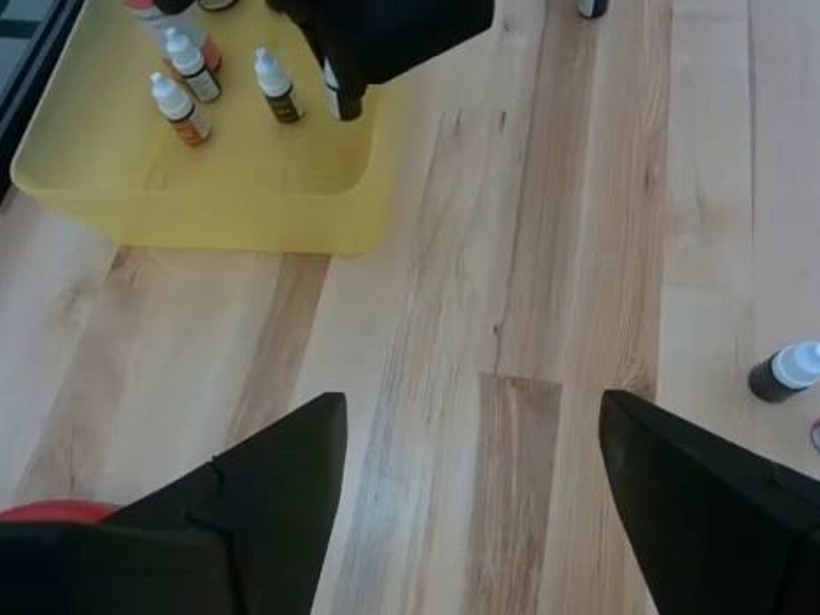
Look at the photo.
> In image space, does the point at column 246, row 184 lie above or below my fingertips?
In the picture, the point at column 246, row 184 is above the fingertips.
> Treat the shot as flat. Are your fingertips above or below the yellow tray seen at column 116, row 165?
The fingertips appear below the yellow tray seen at column 116, row 165 in the shot.
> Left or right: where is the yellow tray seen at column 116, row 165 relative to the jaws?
left
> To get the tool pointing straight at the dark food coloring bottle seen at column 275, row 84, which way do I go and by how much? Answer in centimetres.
Shift 9.7 cm left and 7.2 cm up.
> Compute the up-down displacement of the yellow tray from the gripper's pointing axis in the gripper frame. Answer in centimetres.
Roughly 2.6 cm up.
